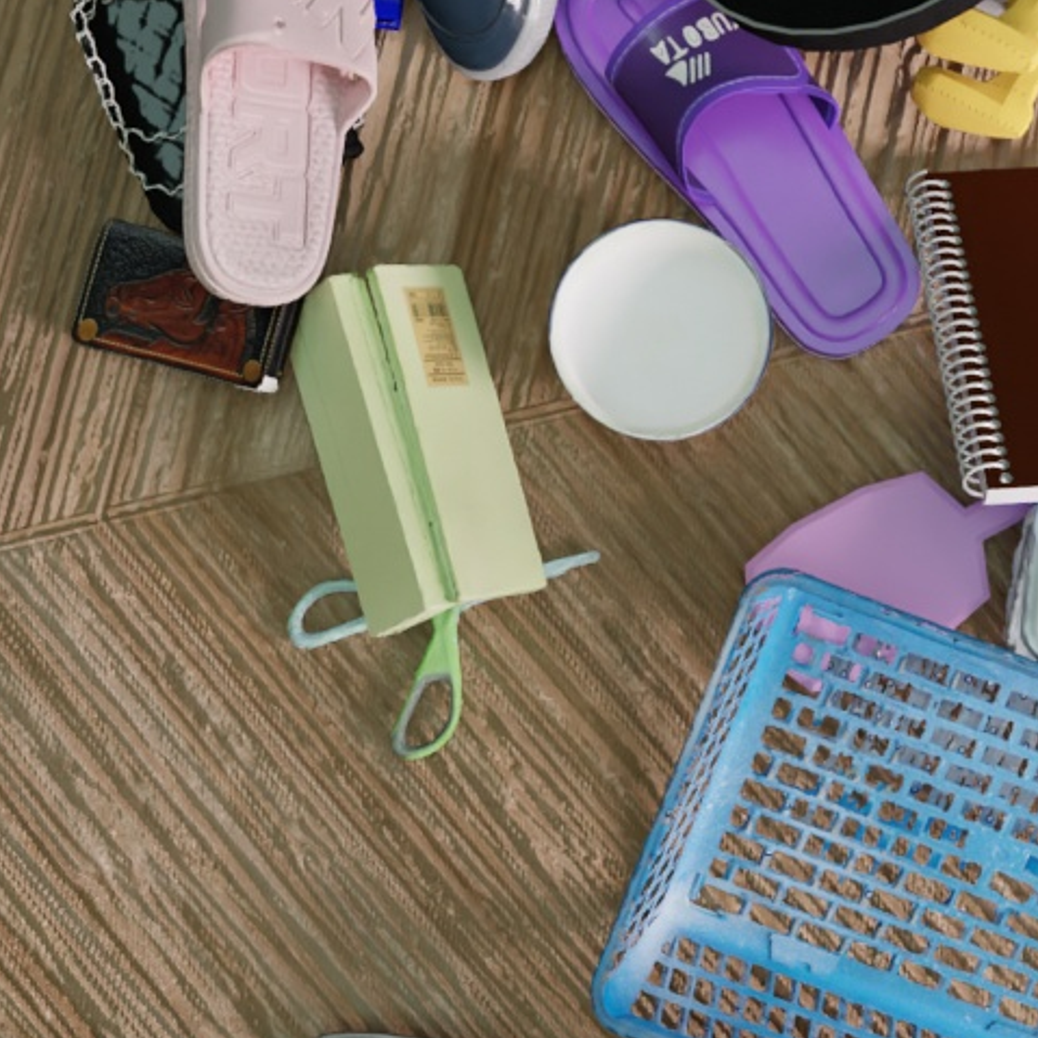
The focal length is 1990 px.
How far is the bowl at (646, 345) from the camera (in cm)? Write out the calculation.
Edge pixels: (547, 335), (772, 335)
Real span ≈ 12.1 cm
Span in the image = 772 - 547 = 225 px
Depth = focal length × real span / span in the image = 1990 × 12.1 / 225 = 107.0 cm
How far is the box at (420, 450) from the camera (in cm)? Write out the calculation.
Edge pixels: (374, 268), (469, 606)
Real span ≈ 18.8 cm
Span in the image = √((469 - 374)² + (606 - 268)²) = 351 px
Depth = focal length × real span / span in the image = 1990 × 18.8 / 351 = 106.6 cm
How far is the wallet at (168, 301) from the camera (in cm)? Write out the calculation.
Edge pixels: (86, 276), (294, 332)
Real span ≈ 11.5 cm
Span in the image = √((294 - 86)² + (332 - 276)²) = 215 px
Depth = focal length × real span / span in the image = 1990 × 11.5 / 215 = 106.4 cm
